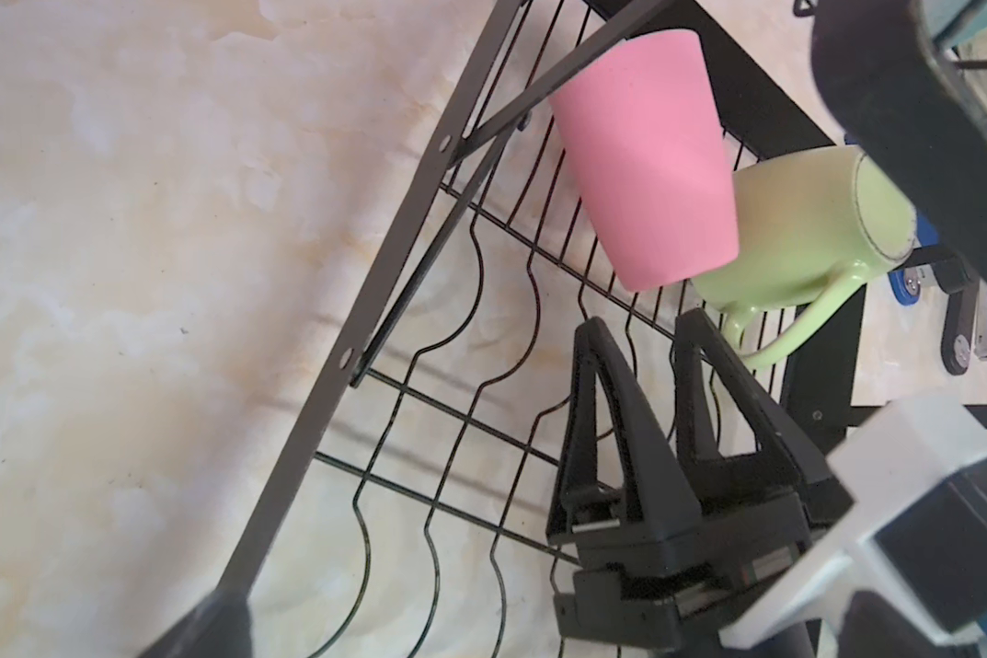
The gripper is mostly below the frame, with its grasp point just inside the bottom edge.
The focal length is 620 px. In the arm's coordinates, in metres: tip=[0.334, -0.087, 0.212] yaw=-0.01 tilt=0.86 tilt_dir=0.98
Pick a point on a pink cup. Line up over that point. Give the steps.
Pink cup: pixel (642, 171)
Going straight down, the gripper lands at: (272, 500)
Offset right in the image ≈ 0.122 m
Offset up in the image ≈ 0.127 m
Image right, in the arm's axes = (cos(yaw), sin(yaw)) = (cos(-0.01), sin(-0.01)) = (1.000, -0.010)
Image up, in the arm's axes = (-sin(yaw), cos(yaw)) = (0.010, 1.000)
Move = offset right × image right + offset up × image up = 0.122 × (1.000, -0.010) + 0.127 × (0.010, 1.000) = (0.123, 0.126) m
New position = tip + move = (0.334, -0.087) + (0.123, 0.126) = (0.457, 0.039) m
Distance to move = √(0.123² + 0.126²) = 0.176 m
Lined up already (within 0.02 m)? 0.176 ≥ 0.02, so no
